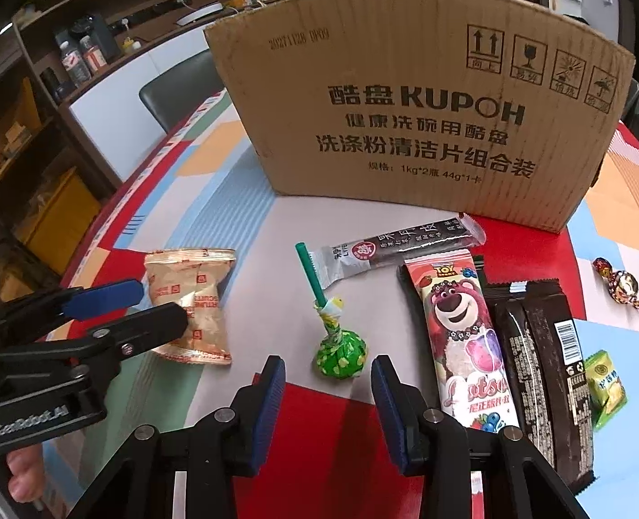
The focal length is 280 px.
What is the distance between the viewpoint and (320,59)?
11.3cm

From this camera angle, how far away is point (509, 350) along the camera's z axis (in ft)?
0.33

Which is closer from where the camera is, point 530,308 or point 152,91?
point 530,308

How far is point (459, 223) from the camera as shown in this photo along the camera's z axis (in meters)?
0.15

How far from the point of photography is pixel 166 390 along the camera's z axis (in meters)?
0.15

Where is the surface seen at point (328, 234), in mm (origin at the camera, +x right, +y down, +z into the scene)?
(6, -17, 189)

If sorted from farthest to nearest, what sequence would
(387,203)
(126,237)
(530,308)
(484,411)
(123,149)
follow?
(123,149) → (126,237) → (387,203) → (530,308) → (484,411)

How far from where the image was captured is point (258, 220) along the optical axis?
21.6 centimetres

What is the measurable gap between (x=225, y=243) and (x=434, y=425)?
0.19 metres

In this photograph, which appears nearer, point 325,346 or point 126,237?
point 325,346

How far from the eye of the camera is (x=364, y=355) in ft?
0.41

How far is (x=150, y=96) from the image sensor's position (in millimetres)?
580

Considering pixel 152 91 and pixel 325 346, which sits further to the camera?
pixel 152 91

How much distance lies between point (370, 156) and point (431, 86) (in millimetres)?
61

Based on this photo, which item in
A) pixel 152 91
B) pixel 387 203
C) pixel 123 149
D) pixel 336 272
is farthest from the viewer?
pixel 123 149

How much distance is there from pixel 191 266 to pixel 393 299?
12.4 centimetres

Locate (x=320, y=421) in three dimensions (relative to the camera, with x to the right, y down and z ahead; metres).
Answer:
(0.000, 0.080, 0.122)

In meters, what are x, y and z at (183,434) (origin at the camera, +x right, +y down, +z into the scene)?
(-0.041, 0.051, 0.064)

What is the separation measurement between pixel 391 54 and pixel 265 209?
0.15 m

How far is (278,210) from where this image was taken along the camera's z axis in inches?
8.52

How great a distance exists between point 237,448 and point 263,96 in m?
0.17

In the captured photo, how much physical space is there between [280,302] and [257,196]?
10.8 centimetres

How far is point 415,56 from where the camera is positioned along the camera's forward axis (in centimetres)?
9.7
